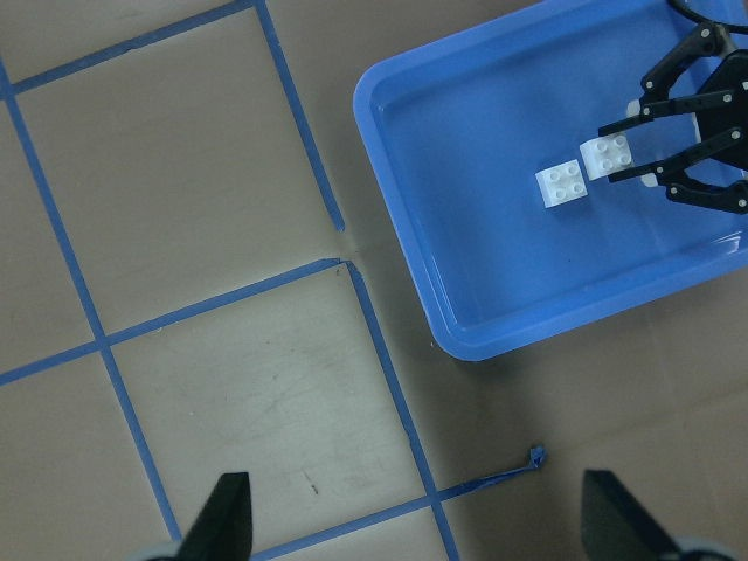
Input: Need depth of the block seen at (562, 181) from the camera.
A: 87.3 cm
B: 24.9 cm
C: 163.5 cm
D: 46.6 cm
Output: D: 46.6 cm
Input: The block seen at (562, 181) less wide than 2 cm?
A: No
B: Yes
Output: A: No
